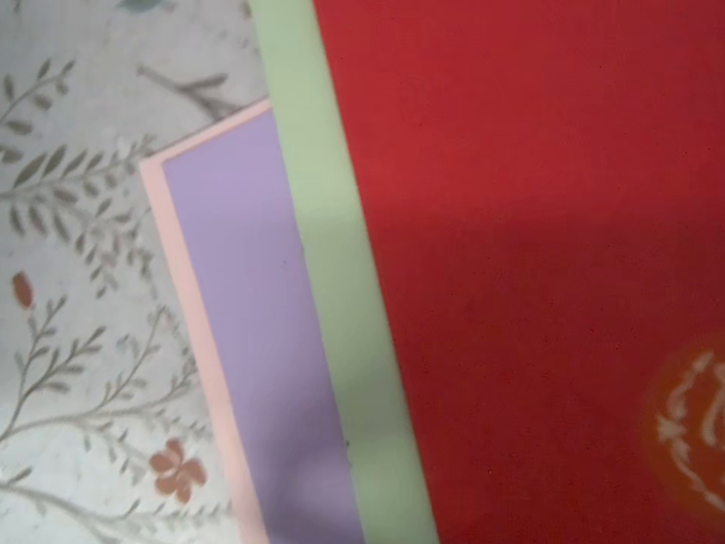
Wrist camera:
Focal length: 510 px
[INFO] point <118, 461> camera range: 12.0 centimetres
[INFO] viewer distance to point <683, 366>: 9.3 centimetres
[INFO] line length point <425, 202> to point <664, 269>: 4.3 centimetres
